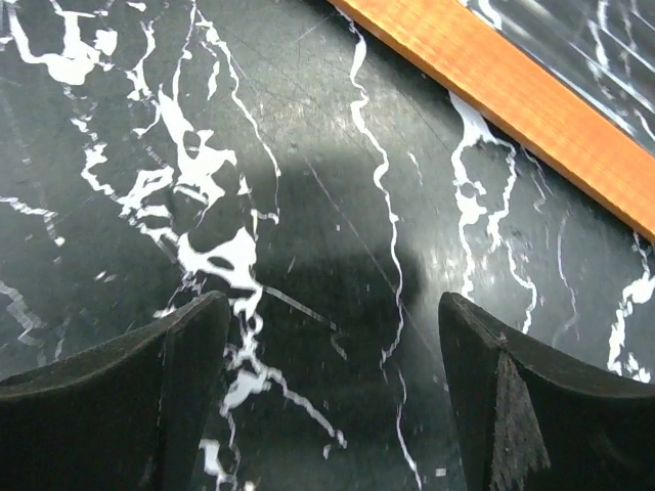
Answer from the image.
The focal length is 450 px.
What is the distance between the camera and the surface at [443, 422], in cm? 17.9
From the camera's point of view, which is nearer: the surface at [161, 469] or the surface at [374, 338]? surface at [161, 469]
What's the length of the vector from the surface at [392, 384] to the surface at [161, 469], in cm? 10.0
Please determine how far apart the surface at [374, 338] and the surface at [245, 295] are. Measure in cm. 5.2
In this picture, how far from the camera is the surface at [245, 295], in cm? 16.6
